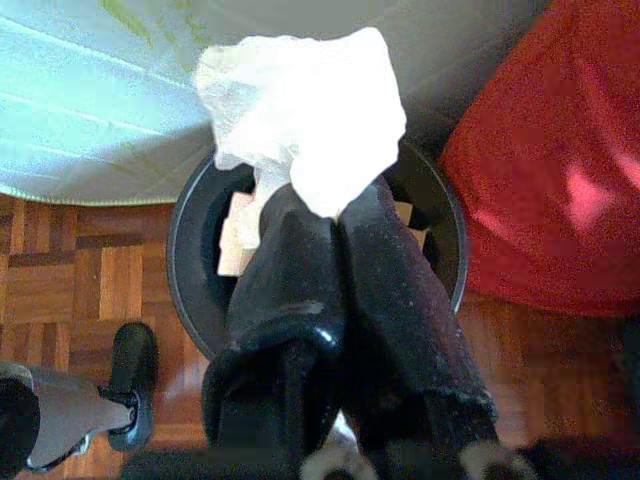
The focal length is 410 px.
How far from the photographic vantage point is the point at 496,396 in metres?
0.643

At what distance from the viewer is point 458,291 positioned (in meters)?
0.386

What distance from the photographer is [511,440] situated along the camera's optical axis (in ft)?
2.072

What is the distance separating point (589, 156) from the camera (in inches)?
10.12

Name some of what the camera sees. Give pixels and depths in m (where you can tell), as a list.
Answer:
- crumpled white tissue (301, 111)
- black waste bin (191, 271): 0.422 m

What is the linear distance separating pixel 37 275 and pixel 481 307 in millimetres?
766

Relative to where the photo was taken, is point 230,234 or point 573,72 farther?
point 230,234

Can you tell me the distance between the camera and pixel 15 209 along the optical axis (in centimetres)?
73.5

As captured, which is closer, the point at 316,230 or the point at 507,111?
the point at 316,230

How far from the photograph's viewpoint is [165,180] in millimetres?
642

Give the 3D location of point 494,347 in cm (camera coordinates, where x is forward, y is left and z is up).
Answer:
(64.8, -28.1, -17.9)

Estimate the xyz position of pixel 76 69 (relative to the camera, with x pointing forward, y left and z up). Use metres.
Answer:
(0.329, 0.199, 0.136)

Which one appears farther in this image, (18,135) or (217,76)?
(18,135)

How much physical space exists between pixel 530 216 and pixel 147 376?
0.582 metres

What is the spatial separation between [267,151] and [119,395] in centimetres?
59.6

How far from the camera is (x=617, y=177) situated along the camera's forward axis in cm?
26.6

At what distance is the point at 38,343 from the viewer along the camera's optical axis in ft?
2.290

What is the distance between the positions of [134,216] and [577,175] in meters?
0.649
